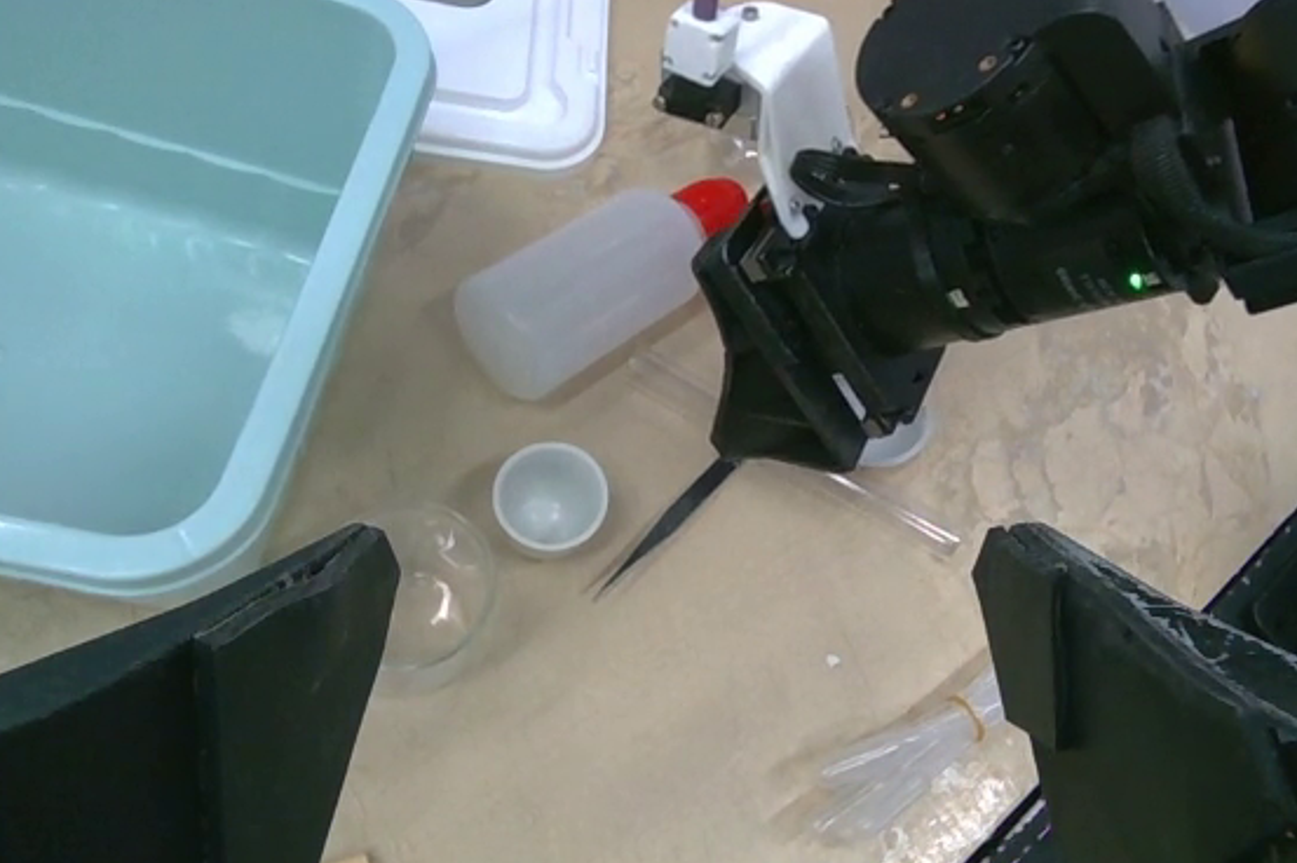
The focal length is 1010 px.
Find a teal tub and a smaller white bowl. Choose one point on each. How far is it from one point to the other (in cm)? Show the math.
Teal tub: pixel (85, 109), depth ≈ 39.4 cm
Smaller white bowl: pixel (549, 491), depth ≈ 40.7 cm
Gap in the image plane ≈ 23.7 cm
Depth gap = 40.7 − 39.4 = 1.3 cm
Distance = √(gap in the image plane² + depth gap²) = √(23.7² + 1.3²) = 23.7 cm
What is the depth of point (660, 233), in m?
0.451
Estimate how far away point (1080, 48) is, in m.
0.237
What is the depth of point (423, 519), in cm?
41.3
